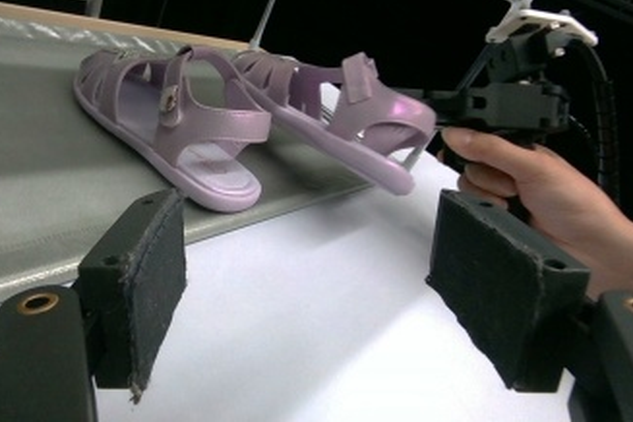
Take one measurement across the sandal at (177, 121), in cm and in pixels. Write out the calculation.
Physical size ~ 8.3 cm
Edges: (147, 158), (227, 61)
Size in pixels = sqrt((227 - 147)**2 + (158 - 61)**2) = 126 px
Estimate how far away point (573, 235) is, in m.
0.281
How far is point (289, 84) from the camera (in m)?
0.320
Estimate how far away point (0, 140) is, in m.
0.229
